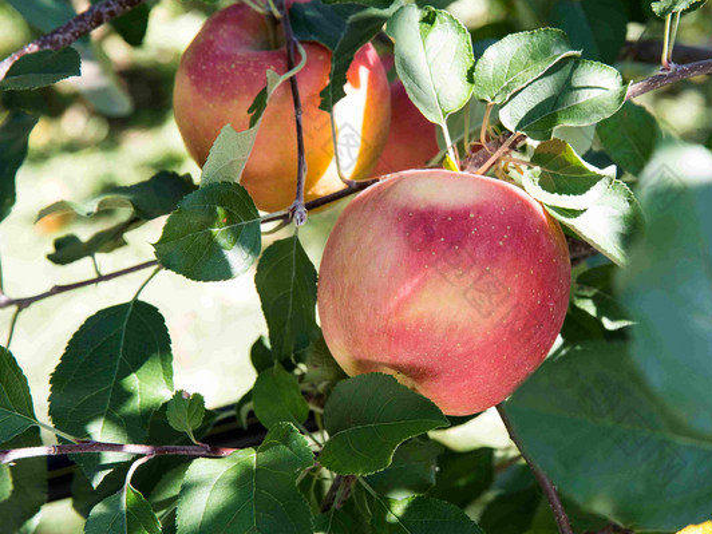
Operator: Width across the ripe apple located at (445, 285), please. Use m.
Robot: about 0.082 meters
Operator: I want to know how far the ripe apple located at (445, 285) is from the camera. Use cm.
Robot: about 41.0 centimeters
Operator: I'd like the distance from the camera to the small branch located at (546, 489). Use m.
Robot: about 0.458 meters
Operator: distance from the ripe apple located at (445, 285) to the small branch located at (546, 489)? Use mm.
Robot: about 96 millimeters
